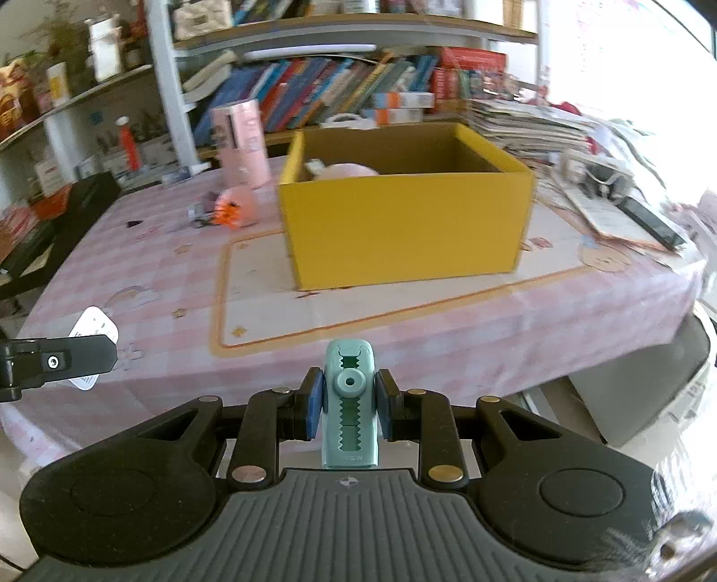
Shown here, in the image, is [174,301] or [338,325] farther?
[174,301]

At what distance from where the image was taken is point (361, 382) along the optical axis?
114mm

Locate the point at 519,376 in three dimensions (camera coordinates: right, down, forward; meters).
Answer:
(0.217, 0.099, 0.372)

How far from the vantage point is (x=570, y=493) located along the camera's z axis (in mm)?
44

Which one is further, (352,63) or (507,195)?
(352,63)

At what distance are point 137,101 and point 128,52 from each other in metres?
0.259

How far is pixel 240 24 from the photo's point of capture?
1.779ft

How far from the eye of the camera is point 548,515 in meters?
0.041

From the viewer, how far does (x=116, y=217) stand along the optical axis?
1.899ft

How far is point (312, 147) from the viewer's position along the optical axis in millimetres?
438

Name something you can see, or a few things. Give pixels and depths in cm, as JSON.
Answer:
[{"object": "yellow cardboard box", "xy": [403, 224], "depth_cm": 29.6}, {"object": "teal plastic clip", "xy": [350, 403], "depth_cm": 11.3}, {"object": "table", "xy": [148, 269], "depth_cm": 40.7}, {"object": "pale mat", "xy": [269, 296], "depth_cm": 34.3}]

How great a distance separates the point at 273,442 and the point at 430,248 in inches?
10.93

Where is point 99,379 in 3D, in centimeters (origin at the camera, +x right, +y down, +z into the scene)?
(-25.0, 8.3, 26.4)

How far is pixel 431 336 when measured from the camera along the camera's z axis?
0.292m

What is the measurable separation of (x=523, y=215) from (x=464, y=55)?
0.730 metres

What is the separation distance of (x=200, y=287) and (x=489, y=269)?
324 millimetres

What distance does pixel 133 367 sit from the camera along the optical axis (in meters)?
0.277

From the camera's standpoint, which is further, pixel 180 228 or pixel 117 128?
pixel 117 128
